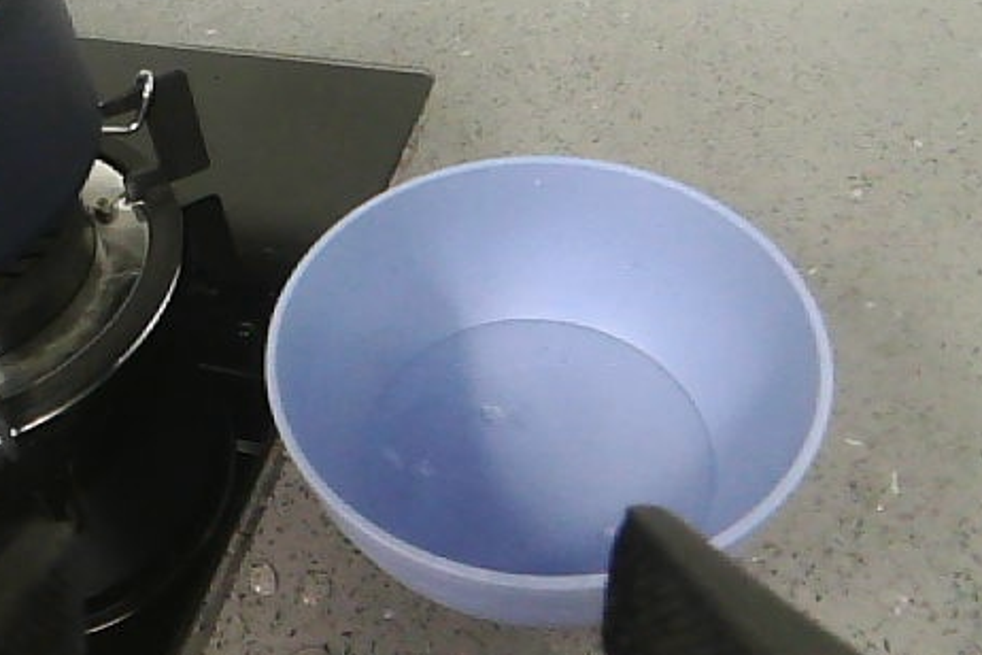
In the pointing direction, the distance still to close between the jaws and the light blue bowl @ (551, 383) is 216 mm.
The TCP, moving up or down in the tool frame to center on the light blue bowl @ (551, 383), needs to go 75 mm down.
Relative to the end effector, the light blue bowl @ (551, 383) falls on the right.
